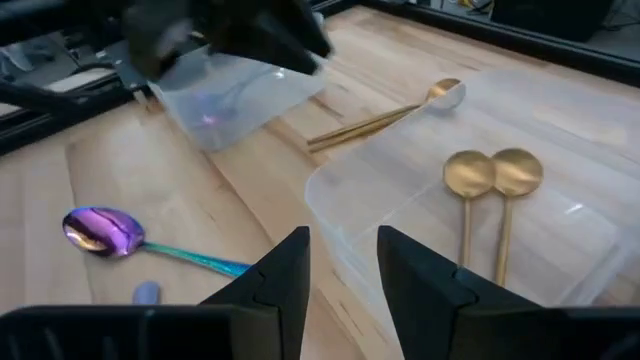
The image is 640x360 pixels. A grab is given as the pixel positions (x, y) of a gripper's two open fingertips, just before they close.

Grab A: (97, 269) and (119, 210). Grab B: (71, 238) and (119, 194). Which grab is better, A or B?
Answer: A

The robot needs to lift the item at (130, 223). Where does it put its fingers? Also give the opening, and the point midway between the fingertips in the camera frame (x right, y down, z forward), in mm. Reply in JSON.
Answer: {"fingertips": [[83, 262], [132, 212]], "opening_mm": 54, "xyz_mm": [-181, 47, 280]}

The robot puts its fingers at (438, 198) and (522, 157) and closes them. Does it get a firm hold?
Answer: Yes

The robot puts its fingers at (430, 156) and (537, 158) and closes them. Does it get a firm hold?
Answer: No

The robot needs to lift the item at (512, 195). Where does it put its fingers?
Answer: [[432, 177], [546, 179]]

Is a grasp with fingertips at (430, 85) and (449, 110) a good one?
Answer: Yes

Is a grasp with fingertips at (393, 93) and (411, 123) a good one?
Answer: No

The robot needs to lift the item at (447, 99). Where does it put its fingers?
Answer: [[419, 84], [456, 113]]

